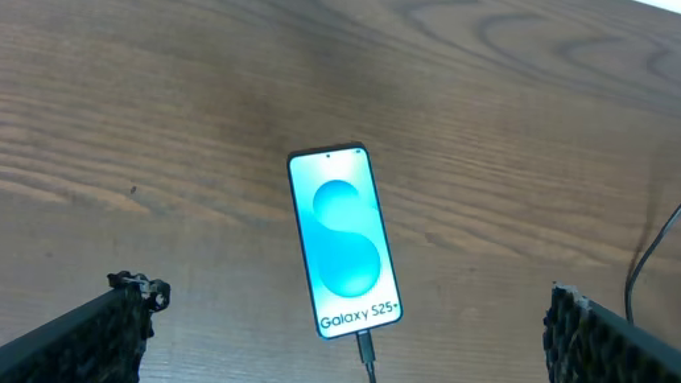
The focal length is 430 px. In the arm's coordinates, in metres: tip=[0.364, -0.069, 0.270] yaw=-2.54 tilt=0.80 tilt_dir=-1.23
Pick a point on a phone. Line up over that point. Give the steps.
Phone: at (355, 297)
Going straight down, the gripper lands at: (263, 303)
Offset right in the picture ≈ 0.076 m
Offset up in the picture ≈ 0.006 m
Picture right, in the arm's axes = (cos(yaw), sin(yaw)) = (cos(-2.54), sin(-2.54)) = (-0.824, -0.566)
Picture up, in the arm's axes = (-sin(yaw), cos(yaw)) = (0.566, -0.824)
Move = offset right × picture right + offset up × picture up = 0.076 × (-0.824, -0.566) + 0.006 × (0.566, -0.824) = (-0.059, -0.048) m
Goal = tip + move = (0.364, -0.069) + (-0.059, -0.048) = (0.305, -0.117) m
Distance to move = √((-0.059)² + (-0.048)²) = 0.076 m
Already lined up (within 0.02 m)? 0.076 ≥ 0.02, so no
